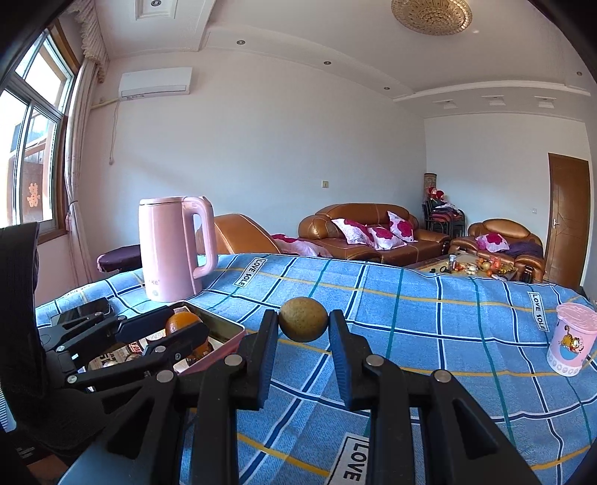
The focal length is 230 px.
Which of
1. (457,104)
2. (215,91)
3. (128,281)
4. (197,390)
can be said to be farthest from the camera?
(457,104)

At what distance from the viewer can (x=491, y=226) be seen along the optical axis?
2.586 metres

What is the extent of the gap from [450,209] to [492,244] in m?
1.076

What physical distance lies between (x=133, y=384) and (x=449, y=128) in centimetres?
494.9

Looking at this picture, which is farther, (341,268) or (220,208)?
(220,208)

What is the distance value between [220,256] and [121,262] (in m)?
1.440

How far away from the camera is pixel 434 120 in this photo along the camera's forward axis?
11.173 ft

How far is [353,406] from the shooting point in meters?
0.064

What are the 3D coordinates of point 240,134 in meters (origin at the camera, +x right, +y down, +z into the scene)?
(-0.658, -1.317, 2.163)

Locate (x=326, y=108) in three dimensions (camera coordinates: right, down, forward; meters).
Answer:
(0.336, -1.986, 2.581)

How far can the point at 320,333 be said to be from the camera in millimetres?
116

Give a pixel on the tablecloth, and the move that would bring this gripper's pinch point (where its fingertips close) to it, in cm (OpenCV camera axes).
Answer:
(428, 335), offset (18.9, 8.1, 16.0)

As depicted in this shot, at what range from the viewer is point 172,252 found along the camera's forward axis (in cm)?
40.6

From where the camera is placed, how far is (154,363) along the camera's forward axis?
96 millimetres

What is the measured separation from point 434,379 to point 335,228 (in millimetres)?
2444

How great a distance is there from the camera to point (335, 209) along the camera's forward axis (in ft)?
8.922

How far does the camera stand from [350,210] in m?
2.776

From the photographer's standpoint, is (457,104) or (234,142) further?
(457,104)

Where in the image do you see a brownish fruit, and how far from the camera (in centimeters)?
(303, 324), 11.2 centimeters
